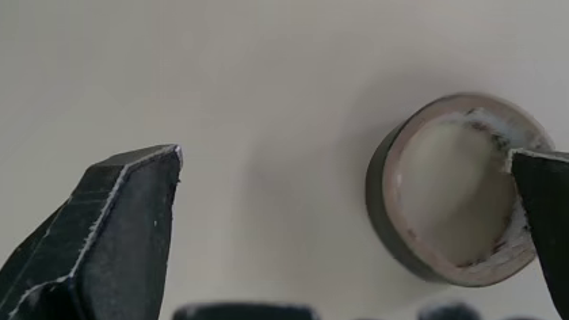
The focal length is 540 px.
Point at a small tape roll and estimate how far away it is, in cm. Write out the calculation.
Pixel: (442, 201)
Opposite edges: (441, 281), (469, 94)
Size in the image = √((469 - 441)² + (281 - 94)²) = 189 px
Real size ≈ 4.7 cm
Distance from the camera = focal length × real size / size in the image = 540 × 4.7 / 189 = 13.4 cm
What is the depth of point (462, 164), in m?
0.14
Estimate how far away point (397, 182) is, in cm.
13.2
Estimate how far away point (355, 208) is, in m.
0.14
